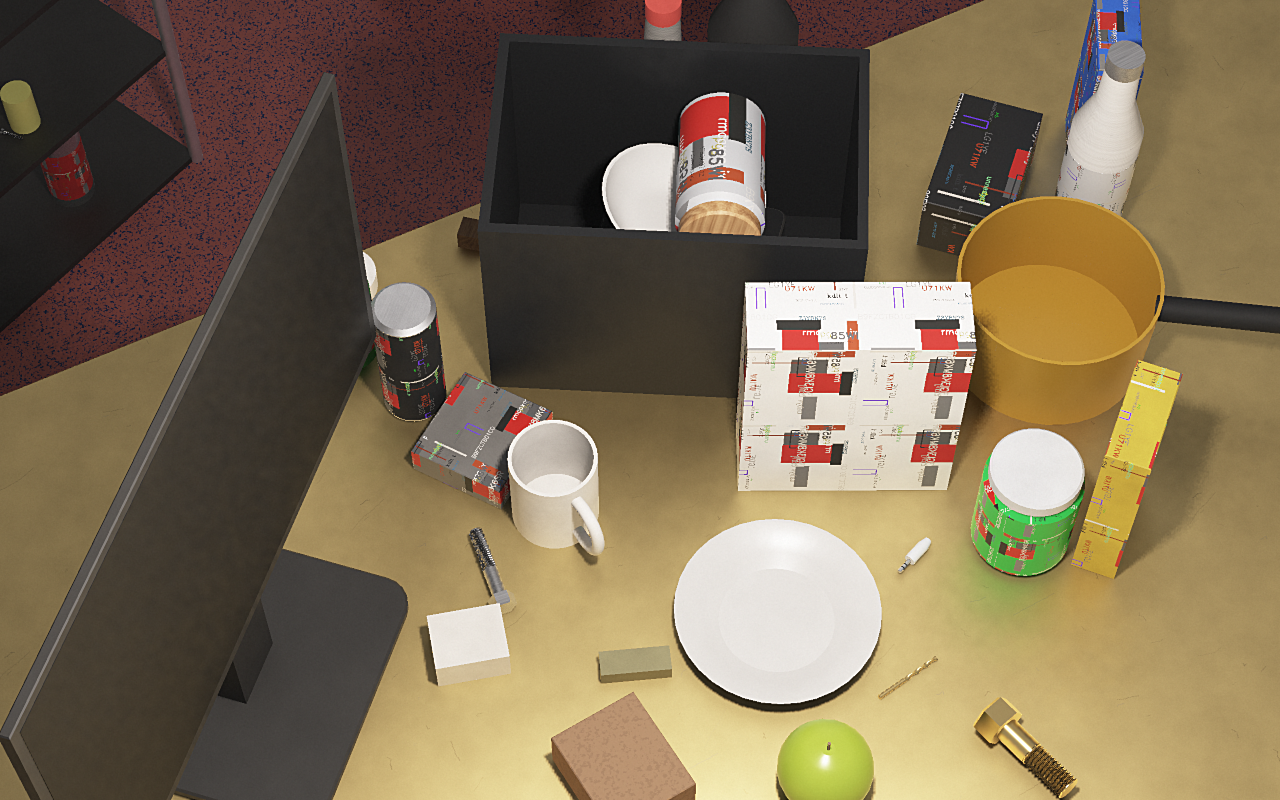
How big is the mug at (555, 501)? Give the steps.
True size ≈ 10.4 cm
Edge pixels: (549, 420), (559, 547)
Apparent size = √((559 - 549)² + (547 - 420)²) = 127 px
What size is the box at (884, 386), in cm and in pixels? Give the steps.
True size ≈ 17.7 cm
Edge pixels: (738, 386), (968, 386)
Apparent size = 968 - 738 = 230 px
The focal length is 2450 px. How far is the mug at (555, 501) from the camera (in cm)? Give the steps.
Distance = focal length × true size / apparent size = 2450 × 10.4 / 127 = 200.6 cm
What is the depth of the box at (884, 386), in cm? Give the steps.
Distance = focal length × true size / apparent size = 2450 × 17.7 / 230 = 188.5 cm
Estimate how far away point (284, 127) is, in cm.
334.1
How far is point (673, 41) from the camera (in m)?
1.98
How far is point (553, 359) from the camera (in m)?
2.03
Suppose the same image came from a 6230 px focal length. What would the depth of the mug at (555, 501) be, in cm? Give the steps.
Distance = focal length × true size / apparent size = 6230 × 10.4 / 127 = 510.2 cm
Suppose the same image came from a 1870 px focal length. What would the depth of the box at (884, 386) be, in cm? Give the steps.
Distance = focal length × true size / apparent size = 1870 × 17.7 / 230 = 143.9 cm
